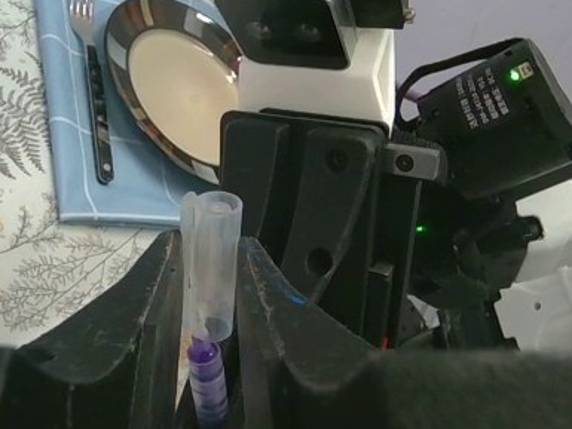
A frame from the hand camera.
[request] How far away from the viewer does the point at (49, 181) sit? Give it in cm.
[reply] 41.4
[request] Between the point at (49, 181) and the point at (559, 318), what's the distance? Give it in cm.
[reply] 41.2
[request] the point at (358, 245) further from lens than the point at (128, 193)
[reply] no
